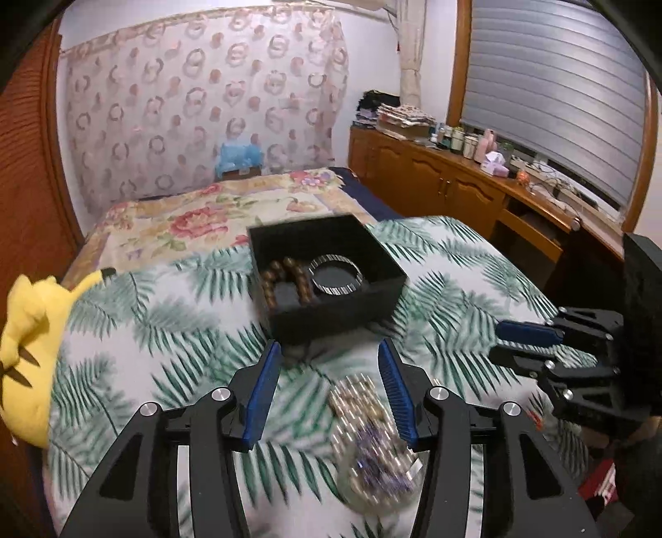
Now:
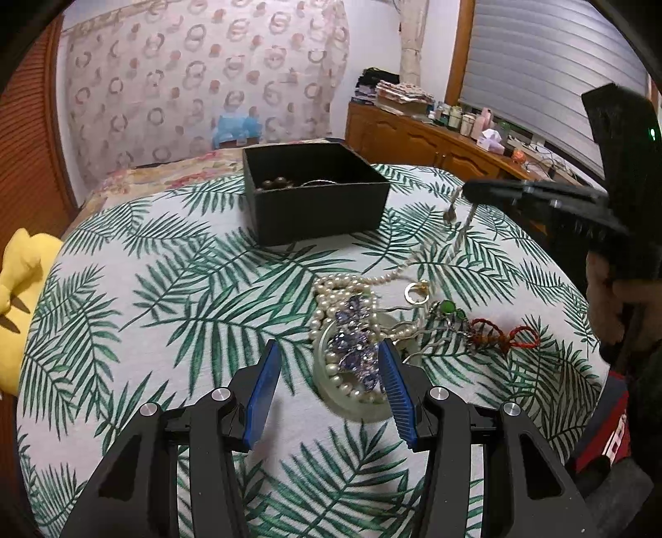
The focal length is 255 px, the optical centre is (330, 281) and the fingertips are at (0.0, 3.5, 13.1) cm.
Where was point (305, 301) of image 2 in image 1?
[326, 414]
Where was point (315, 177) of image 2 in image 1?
[323, 253]
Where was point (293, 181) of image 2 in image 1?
[301, 261]
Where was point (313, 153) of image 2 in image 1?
[322, 227]
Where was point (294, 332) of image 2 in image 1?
[317, 447]
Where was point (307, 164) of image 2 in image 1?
[315, 240]
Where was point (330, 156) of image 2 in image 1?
[339, 231]
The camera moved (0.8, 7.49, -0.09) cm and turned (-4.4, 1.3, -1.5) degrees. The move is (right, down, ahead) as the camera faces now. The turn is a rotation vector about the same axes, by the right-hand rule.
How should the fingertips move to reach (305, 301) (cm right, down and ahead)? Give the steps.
Same point in image 1: (326, 414)
Lens distortion: too large to triangulate
Estimated depth ≈ 19.0 cm
Right of the camera = (x − centre x) × depth / focal length = (305 − 330) × 19.0 / 255 = -1.9 cm
Down from the camera = (y − centre y) × depth / focal length = (301 − 281) × 19.0 / 255 = 1.5 cm
Offset = (right, down, depth) − fingertips = (-1.9, 1.5, 19.0) − (0.0, 3.5, 13.1) = (-1.9, -2.0, 5.9) cm
Would closing now pinch that exact spot? no
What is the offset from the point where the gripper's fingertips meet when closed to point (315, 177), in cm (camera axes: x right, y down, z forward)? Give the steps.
Same point in image 1: (323, 253)
Lens distortion: too large to triangulate
Estimated depth ≈ 31.1 cm
Right of the camera ≈ -2.1 cm
Down from the camera ≈ -13.5 cm
Offset = (right, down, depth) − fingertips = (-2.1, -13.5, 31.1) − (0.0, 3.5, 13.1) = (-2.1, -17.0, 18.0) cm
Would closing now pinch that exact spot? no
